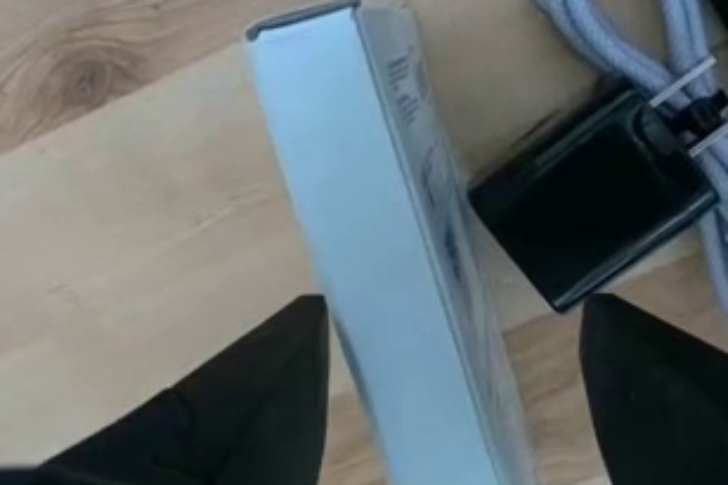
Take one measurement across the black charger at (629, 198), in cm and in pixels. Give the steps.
Physical size ~ 3.1 cm
Endpoints: (570, 114), (662, 245)
Size in the image = sqrt((662 - 570)**2 + (245 - 114)**2) = 160 px
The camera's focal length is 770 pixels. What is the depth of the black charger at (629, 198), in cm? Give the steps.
Distance from the camera = focal length * physical size / size in the image = 770 * 3.1 / 160 = 14.9 cm
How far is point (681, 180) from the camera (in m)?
0.144
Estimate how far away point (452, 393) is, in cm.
9.8
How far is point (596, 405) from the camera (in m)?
0.100
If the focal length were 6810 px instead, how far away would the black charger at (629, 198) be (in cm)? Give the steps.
Distance from the camera = focal length * physical size / size in the image = 6810 * 3.1 / 160 = 131.9 cm
